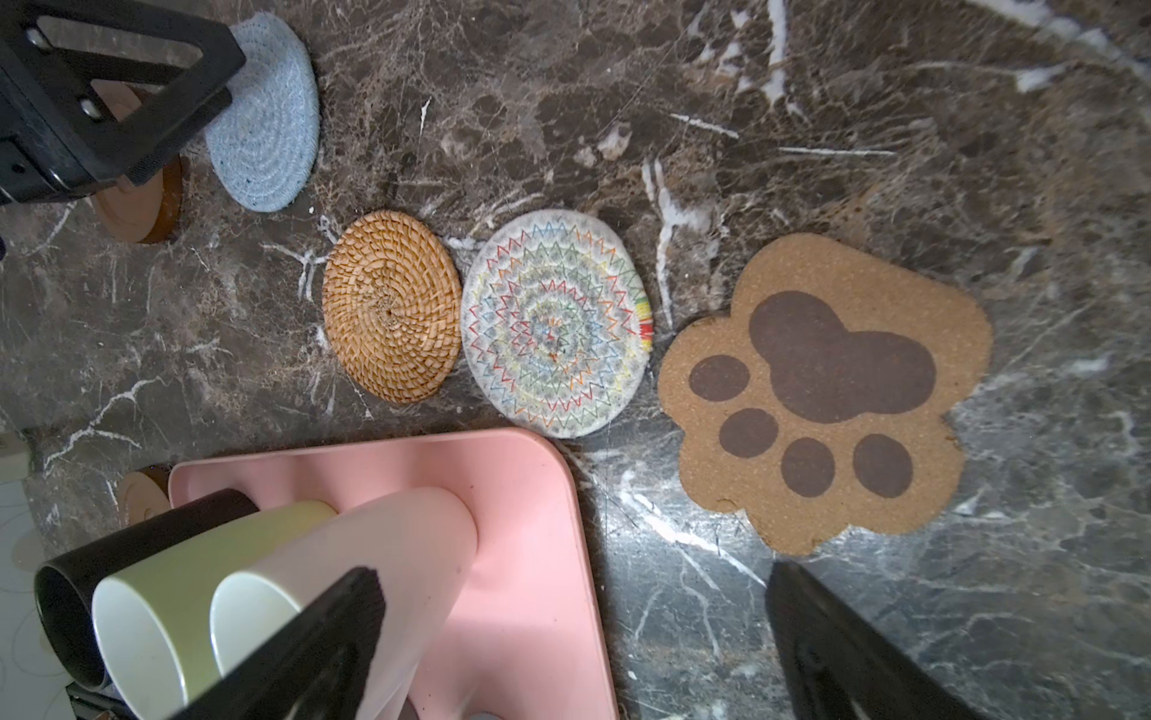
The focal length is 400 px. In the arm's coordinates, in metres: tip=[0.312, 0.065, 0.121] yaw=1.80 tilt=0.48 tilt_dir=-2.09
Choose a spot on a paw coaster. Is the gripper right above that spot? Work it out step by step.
Paw coaster: at (809, 391)
Where the gripper would land: (658, 435)
Gap right in the picture ≈ 0.063 m
Gap up in the picture ≈ 0.027 m
Picture right, in the arm's axes = (cos(yaw), sin(yaw)) = (cos(1.80), sin(1.80)) = (-0.227, 0.974)
Picture up, in the arm's axes = (-sin(yaw), cos(yaw)) = (-0.974, -0.227)
Move = gap right * picture right + gap up * picture up = 0.063 * (-0.227, 0.974) + 0.027 * (-0.974, -0.227) = (-0.041, 0.055) m
New position = tip + move = (0.312, 0.065) + (-0.041, 0.055) = (0.271, 0.120) m
Distance to move = sqrt((-0.041)^2 + 0.055^2) = 0.069 m
Lined up (within 0.02 m)? 0.069 >= 0.02, so no
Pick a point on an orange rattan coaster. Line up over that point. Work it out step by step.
Orange rattan coaster: at (389, 276)
Where the gripper would land: (658, 435)
Gap right in the picture ≈ -0.158 m
Gap up in the picture ≈ 0.074 m
Picture right, in the arm's axes = (cos(yaw), sin(yaw)) = (cos(1.80), sin(1.80)) = (-0.227, 0.974)
Picture up, in the arm's axes = (-sin(yaw), cos(yaw)) = (-0.974, -0.227)
Move = gap right * picture right + gap up * picture up = -0.158 * (-0.227, 0.974) + 0.074 * (-0.974, -0.227) = (-0.036, -0.171) m
New position = tip + move = (0.312, 0.065) + (-0.036, -0.171) = (0.276, -0.106) m
Distance to move = sqrt((-0.036)^2 + (-0.171)^2) = 0.175 m
Lined up before the move (within 0.02 m)? 0.175 >= 0.02, so no
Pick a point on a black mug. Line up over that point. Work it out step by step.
Black mug: at (129, 541)
Where the gripper would land: (658, 435)
Gap right in the picture ≈ -0.333 m
Gap up in the picture ≈ -0.088 m
Picture right, in the arm's axes = (cos(yaw), sin(yaw)) = (cos(1.80), sin(1.80)) = (-0.227, 0.974)
Picture up, in the arm's axes = (-sin(yaw), cos(yaw)) = (-0.974, -0.227)
Move = gap right * picture right + gap up * picture up = -0.333 * (-0.227, 0.974) + (-0.088) * (-0.974, -0.227) = (0.161, -0.304) m
New position = tip + move = (0.312, 0.065) + (0.161, -0.304) = (0.473, -0.239) m
Distance to move = sqrt(0.161^2 + (-0.304)^2) = 0.344 m
Lined up before the move (within 0.02 m)? 0.344 >= 0.02, so no
